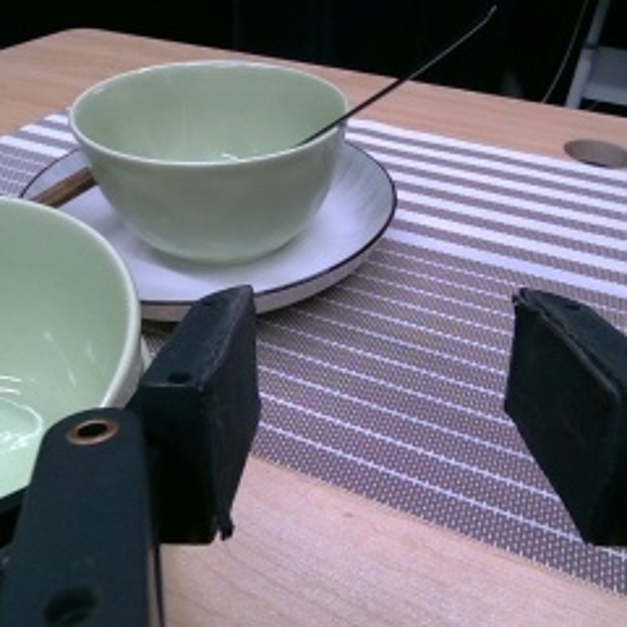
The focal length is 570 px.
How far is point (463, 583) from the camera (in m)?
0.165
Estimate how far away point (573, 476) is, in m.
0.082
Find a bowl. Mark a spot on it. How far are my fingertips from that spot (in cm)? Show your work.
Where the fingertips would meet: at (382, 347), depth ≈ 11.2 cm
Bowl: at (210, 173), depth ≈ 20.8 cm
Ahead = object depth - fingertip depth = 20.8 - 11.2 = 9.6 cm
Right of the fingertips ≈ -5.5 cm
Down from the fingertips ≈ -5.8 cm
Total distance = sqrt(ahead^2 + right^2 + down^2) = sqrt(9.6^2 + (-5.5)^2 + (-5.8)^2) = 12.5 cm
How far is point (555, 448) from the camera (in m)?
0.088
